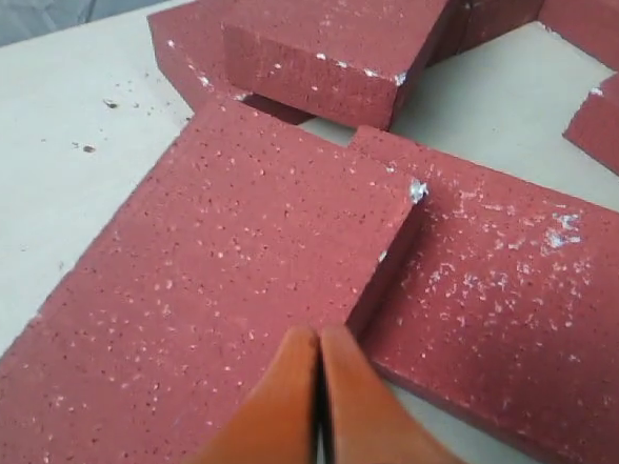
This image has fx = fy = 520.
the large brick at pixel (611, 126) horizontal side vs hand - right
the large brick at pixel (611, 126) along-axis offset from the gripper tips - 27.8 cm
